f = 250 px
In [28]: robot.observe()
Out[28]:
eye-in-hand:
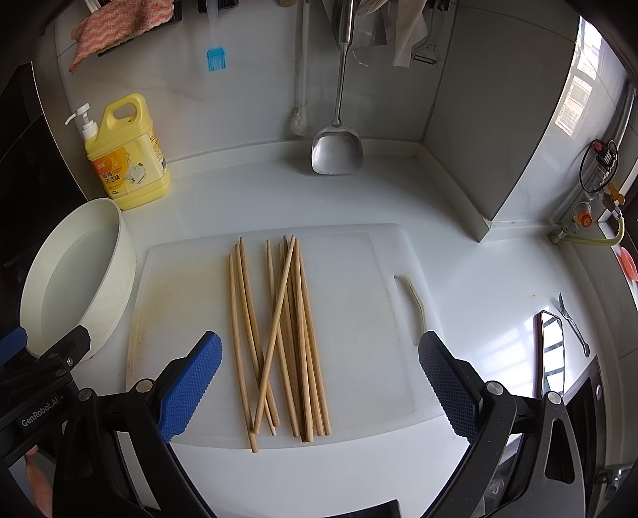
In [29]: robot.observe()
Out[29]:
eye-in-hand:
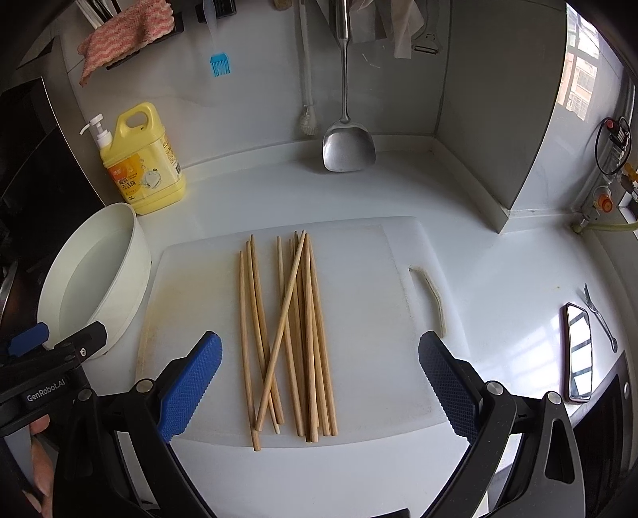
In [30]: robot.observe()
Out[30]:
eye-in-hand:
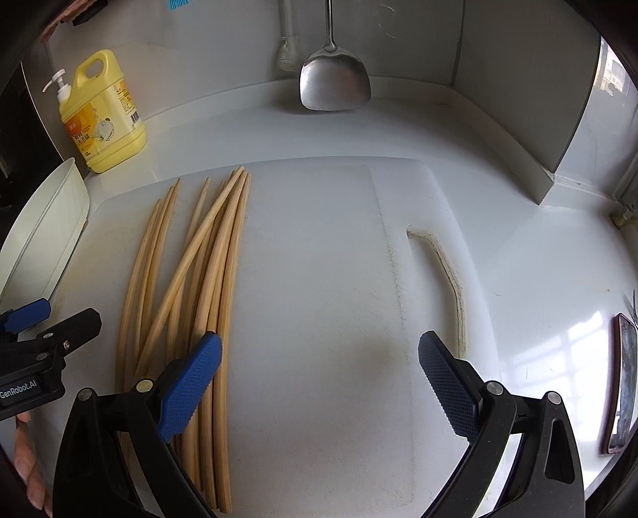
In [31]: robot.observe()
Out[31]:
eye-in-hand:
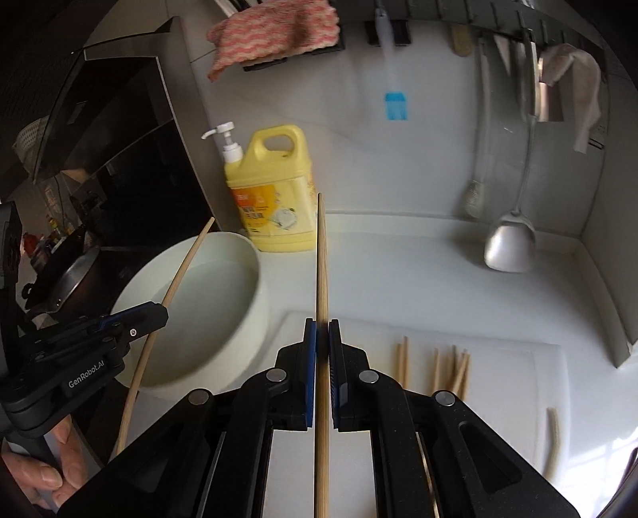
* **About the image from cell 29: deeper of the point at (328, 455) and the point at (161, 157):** The point at (161, 157)
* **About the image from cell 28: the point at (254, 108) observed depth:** 367 millimeters
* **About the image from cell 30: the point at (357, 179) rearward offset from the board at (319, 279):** 46 millimeters
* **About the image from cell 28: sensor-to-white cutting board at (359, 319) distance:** 274 millimeters
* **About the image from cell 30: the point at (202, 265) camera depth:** 145 millimeters
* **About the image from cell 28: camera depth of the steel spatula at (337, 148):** 390 millimeters
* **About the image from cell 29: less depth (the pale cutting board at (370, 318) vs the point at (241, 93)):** The pale cutting board at (370, 318)
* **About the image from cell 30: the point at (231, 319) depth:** 132 millimeters
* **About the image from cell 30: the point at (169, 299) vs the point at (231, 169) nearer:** The point at (169, 299)
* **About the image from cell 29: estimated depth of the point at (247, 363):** 232 millimeters
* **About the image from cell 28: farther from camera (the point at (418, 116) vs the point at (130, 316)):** The point at (418, 116)
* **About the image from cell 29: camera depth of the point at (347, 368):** 226 millimeters
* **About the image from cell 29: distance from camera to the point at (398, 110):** 408 millimeters
